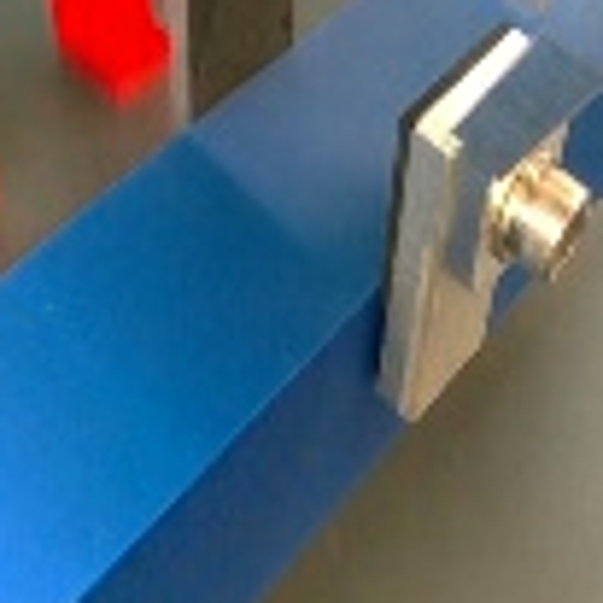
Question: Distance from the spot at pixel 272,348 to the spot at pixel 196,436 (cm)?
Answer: My estimate is 1.6 centimeters.

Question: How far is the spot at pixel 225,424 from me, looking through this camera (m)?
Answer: Approximately 0.129 meters.

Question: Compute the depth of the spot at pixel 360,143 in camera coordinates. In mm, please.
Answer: Maybe 162 millimeters.

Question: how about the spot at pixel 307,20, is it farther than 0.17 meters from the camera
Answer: yes

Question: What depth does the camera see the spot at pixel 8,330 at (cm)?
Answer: It's about 13.6 centimeters away.

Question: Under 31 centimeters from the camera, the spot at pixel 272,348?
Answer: yes

